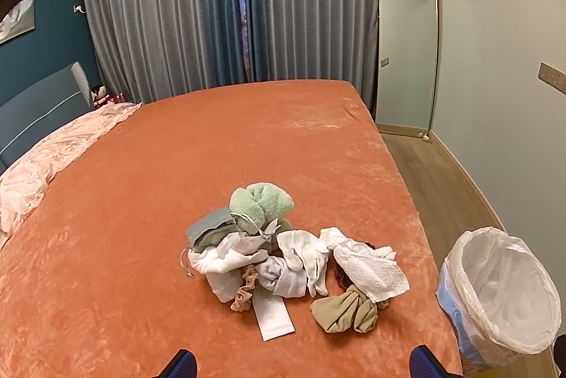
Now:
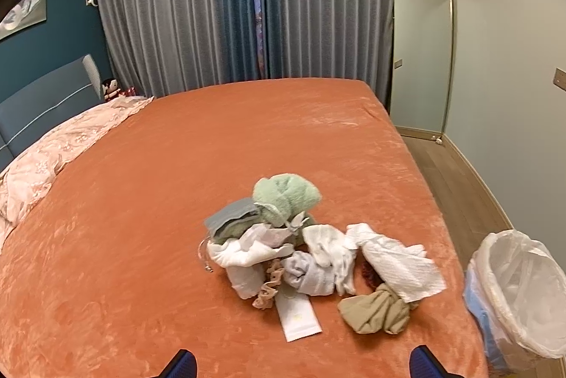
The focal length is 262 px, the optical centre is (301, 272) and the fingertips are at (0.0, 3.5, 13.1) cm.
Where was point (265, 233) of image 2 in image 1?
[239, 242]
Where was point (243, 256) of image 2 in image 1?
[219, 264]
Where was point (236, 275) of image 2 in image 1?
[215, 280]
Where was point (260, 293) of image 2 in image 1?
[236, 296]
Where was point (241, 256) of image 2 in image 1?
[217, 264]
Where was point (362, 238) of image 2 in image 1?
[332, 242]
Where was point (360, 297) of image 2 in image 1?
[330, 298]
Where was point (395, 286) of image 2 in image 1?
[362, 287]
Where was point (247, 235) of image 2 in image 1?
[223, 244]
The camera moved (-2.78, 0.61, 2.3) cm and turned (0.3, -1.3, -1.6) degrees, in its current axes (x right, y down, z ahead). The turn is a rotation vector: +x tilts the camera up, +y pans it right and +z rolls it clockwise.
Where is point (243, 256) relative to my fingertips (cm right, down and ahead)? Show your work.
In image 1: (219, 264)
Lens distortion: too large to triangulate
Depth by eye ≈ 29.0 cm
Right of the camera = (x - centre x) · depth / focal length = (243 - 301) · 29.0 / 262 = -6.4 cm
Down from the camera = (y - centre y) · depth / focal length = (256 - 272) · 29.0 / 262 = -1.8 cm
From the fingertips = (right, down, depth) - fingertips = (-6.4, -1.8, 29.0) - (0.0, 3.5, 13.1) = (-6.4, -5.3, 15.9) cm
If I closed now, would that point be between the fingertips? no
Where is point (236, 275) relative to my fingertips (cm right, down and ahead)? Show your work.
In image 1: (215, 280)
Lens distortion: too large to triangulate
Depth by eye ≈ 30.8 cm
Right of the camera = (x - centre x) · depth / focal length = (236 - 301) · 30.8 / 262 = -7.6 cm
Down from the camera = (y - centre y) · depth / focal length = (275 - 272) · 30.8 / 262 = 0.4 cm
From the fingertips = (right, down, depth) - fingertips = (-7.6, 0.4, 30.8) - (0.0, 3.5, 13.1) = (-7.6, -3.1, 17.7) cm
If I closed now, would that point be between the fingertips? no
